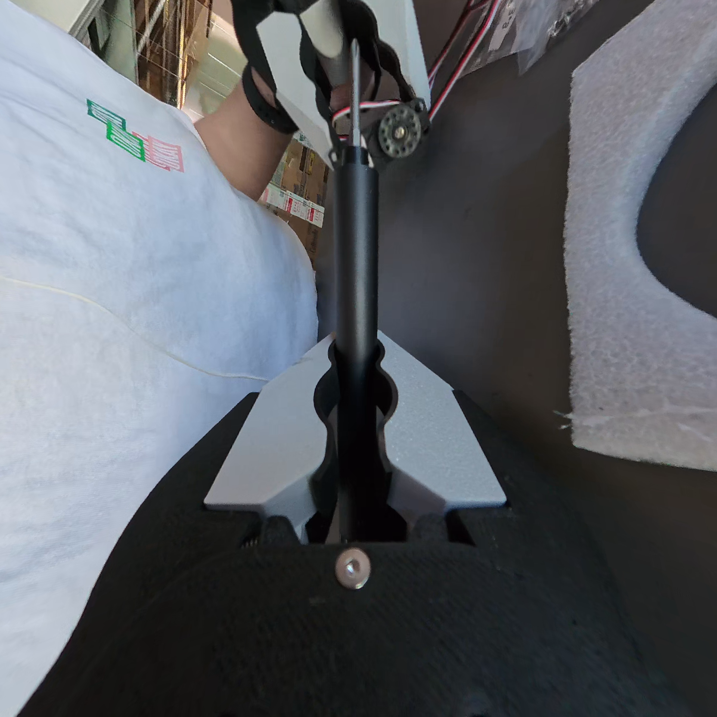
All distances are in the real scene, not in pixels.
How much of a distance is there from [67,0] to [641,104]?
4025mm

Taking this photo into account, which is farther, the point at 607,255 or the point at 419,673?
the point at 607,255

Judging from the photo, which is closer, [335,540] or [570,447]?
[570,447]

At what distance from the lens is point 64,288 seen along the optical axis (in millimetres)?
152

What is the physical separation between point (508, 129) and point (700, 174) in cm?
8.2

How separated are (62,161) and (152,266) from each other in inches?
2.96

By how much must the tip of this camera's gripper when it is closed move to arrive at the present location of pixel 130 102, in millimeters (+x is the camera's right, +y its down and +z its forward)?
(-178, -188, 84)

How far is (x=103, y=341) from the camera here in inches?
6.17

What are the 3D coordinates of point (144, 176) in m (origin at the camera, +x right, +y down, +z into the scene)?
(-0.142, -0.121, 0.199)

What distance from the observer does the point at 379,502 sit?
0.384 feet

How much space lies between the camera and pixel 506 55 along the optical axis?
14.0 centimetres

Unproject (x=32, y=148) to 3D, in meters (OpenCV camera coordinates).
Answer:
(-0.184, -0.119, 0.170)

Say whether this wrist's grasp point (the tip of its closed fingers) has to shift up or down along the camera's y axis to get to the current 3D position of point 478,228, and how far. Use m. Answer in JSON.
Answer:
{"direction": "up", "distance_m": 0.044}

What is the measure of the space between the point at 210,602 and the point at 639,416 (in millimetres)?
87

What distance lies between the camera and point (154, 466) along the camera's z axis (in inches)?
6.46

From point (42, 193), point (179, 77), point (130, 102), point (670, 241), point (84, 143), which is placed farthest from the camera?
point (179, 77)

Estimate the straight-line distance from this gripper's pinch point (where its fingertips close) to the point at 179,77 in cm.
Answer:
492.2

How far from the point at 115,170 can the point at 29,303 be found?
10.5 centimetres

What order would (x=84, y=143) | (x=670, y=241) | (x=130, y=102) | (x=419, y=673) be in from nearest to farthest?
1. (x=419, y=673)
2. (x=670, y=241)
3. (x=84, y=143)
4. (x=130, y=102)

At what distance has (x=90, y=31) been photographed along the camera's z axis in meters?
2.700

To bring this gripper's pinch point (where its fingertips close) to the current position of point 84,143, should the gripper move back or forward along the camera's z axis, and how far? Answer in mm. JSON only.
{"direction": "forward", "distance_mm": 35}

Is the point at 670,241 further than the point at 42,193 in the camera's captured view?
No

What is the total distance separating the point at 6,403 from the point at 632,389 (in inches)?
8.74

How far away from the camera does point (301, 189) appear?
3.070 m

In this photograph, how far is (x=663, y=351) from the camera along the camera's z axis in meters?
0.062

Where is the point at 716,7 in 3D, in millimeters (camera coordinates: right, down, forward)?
(81, -79, 68)

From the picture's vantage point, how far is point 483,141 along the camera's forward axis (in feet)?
0.468
